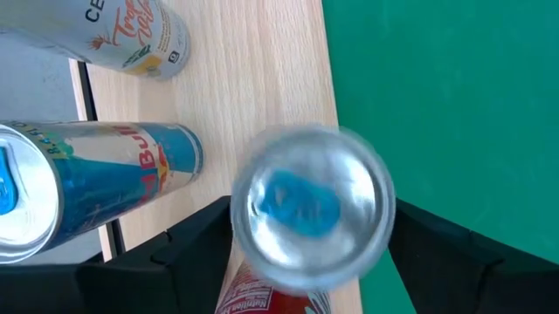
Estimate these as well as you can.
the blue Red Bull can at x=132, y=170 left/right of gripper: left
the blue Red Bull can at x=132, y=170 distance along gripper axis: 0.04 m
